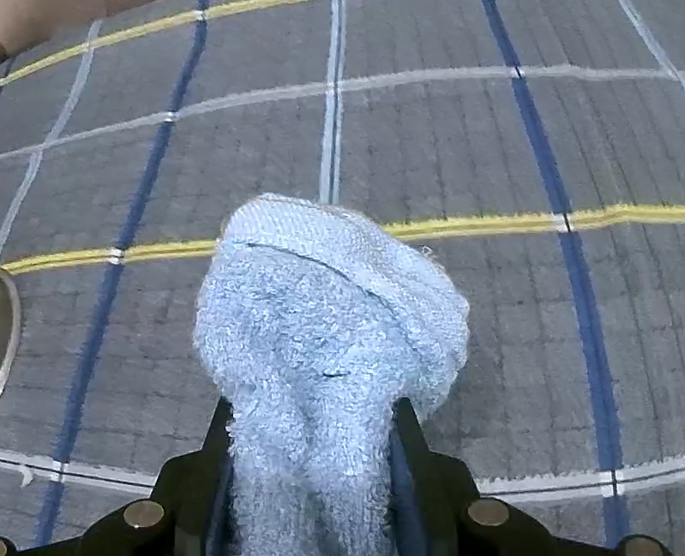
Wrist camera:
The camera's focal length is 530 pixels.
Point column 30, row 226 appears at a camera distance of 10.9 in.
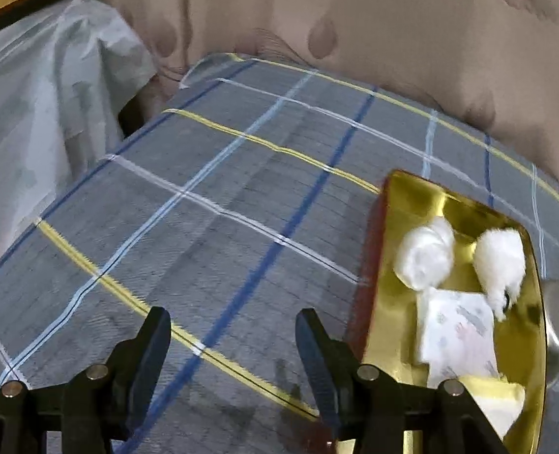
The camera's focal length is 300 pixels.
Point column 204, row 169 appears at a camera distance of 11.6 in.
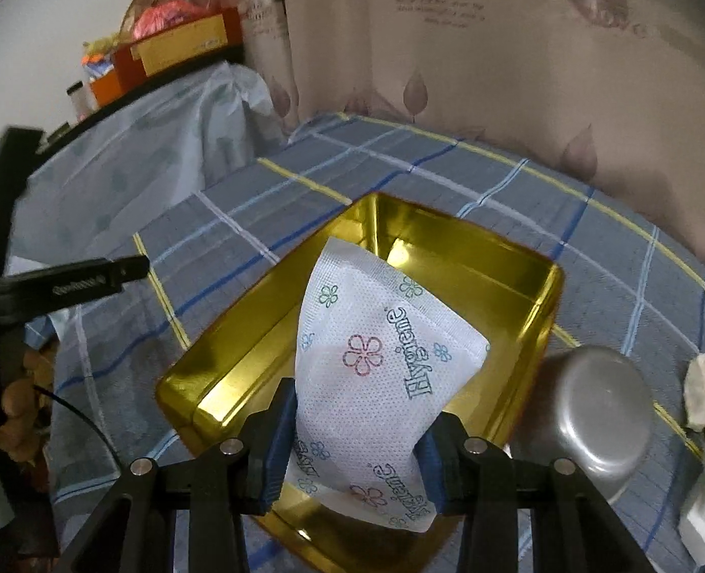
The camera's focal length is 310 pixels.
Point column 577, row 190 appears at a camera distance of 12.5 in.
